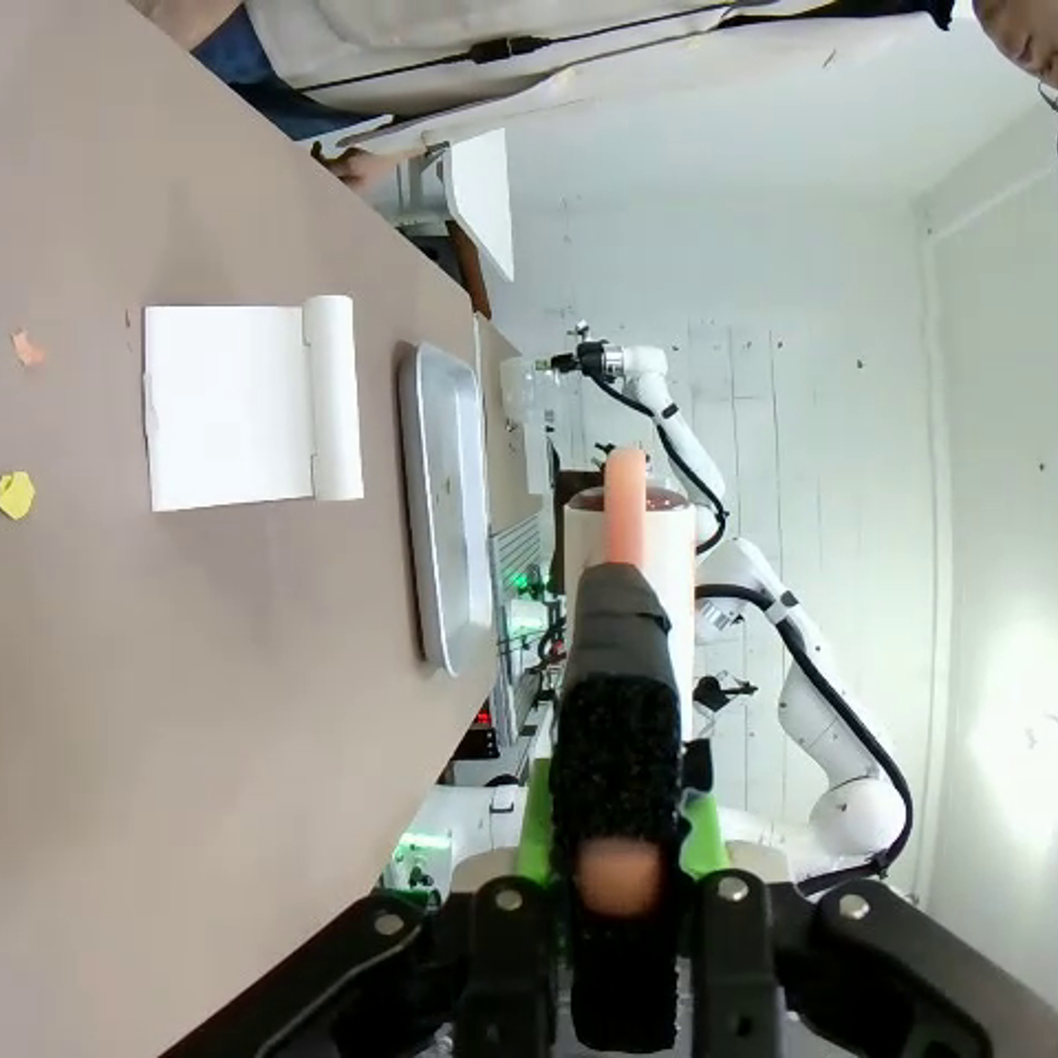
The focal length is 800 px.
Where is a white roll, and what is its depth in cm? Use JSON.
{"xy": [329, 342], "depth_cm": 39.2}
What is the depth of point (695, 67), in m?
0.603
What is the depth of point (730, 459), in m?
3.880
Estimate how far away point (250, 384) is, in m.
0.380
